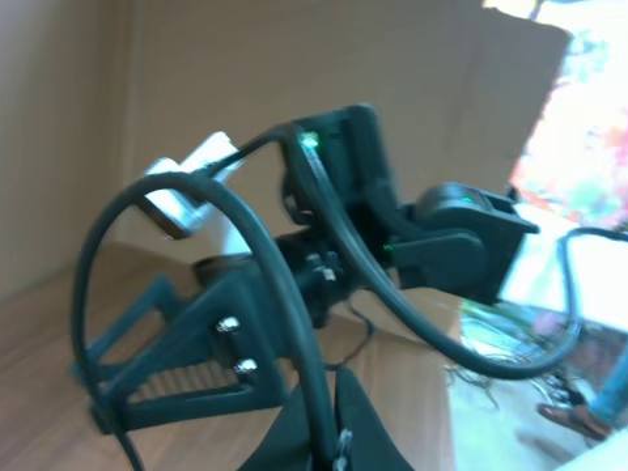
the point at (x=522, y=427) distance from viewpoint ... 193.6 centimeters
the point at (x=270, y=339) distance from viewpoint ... 19.4 centimeters
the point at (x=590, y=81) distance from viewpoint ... 198.5 centimeters
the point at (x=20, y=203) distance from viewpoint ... 73.0 centimeters
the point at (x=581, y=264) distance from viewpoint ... 25.7 centimeters
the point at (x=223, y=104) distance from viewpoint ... 85.5 centimeters
